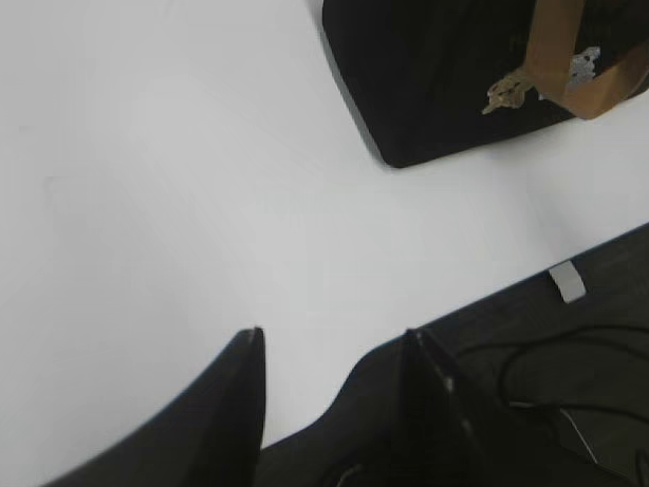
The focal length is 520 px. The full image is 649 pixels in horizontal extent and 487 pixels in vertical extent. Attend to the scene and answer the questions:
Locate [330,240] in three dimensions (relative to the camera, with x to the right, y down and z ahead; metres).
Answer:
(0.004, -0.002, 0.326)

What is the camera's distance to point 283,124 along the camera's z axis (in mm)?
344

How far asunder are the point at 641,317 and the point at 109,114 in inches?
40.79

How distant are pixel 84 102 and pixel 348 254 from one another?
190mm

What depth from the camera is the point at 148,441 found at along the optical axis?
74mm

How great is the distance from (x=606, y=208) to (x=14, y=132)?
0.385m

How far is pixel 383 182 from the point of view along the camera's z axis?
0.346 metres

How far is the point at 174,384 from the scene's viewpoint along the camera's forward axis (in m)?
0.283

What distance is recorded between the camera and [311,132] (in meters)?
0.347

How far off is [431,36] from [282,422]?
0.218m

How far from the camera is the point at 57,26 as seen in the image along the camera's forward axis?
340 millimetres

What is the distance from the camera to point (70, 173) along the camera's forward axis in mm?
309

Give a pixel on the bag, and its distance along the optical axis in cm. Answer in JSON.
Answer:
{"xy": [429, 76], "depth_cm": 27.9}

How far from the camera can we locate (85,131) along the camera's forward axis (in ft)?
1.046

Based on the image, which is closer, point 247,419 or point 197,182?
point 247,419

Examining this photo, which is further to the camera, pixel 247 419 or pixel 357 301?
pixel 357 301

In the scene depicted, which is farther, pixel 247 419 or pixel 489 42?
pixel 489 42

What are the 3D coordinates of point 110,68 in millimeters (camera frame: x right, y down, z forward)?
(-138, -113, 335)
